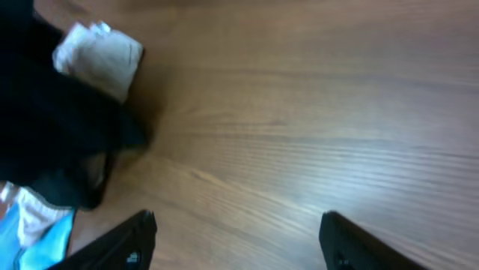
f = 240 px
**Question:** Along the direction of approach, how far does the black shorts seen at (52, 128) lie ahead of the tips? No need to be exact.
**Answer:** 28 centimetres

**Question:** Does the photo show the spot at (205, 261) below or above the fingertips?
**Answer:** Below

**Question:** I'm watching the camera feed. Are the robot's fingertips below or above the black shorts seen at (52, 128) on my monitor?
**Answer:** Below

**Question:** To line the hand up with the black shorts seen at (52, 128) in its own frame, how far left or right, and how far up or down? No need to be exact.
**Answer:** Left: 30 centimetres; down: 8 centimetres

